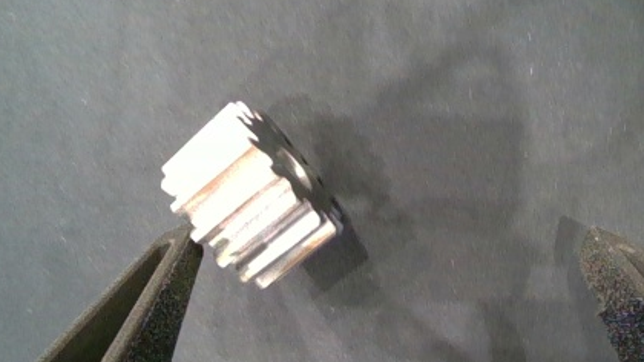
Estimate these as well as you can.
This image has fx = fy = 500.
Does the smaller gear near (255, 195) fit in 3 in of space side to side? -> yes
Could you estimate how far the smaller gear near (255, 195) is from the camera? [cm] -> ~11.0 cm
